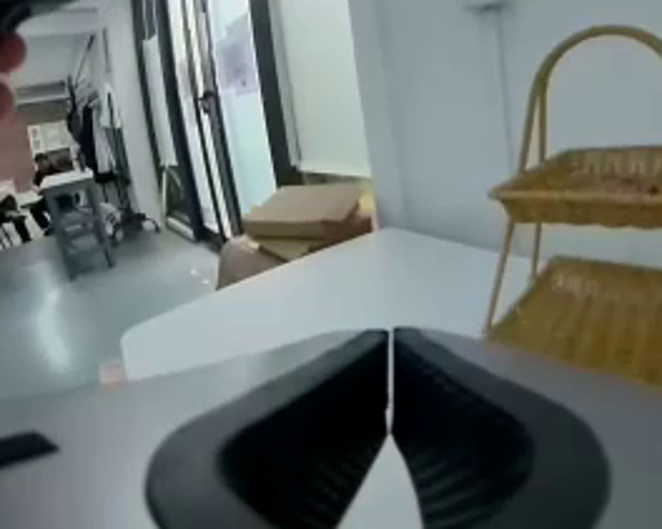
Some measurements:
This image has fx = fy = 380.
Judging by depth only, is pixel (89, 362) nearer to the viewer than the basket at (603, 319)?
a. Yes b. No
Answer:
b
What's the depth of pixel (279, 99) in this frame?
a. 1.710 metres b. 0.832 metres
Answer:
a
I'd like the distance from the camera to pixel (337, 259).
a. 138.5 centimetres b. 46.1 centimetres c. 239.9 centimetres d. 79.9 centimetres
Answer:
d
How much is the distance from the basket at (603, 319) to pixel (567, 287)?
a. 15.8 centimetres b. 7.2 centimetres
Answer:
b
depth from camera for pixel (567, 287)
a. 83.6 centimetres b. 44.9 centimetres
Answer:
b
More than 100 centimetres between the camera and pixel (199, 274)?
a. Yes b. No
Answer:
a
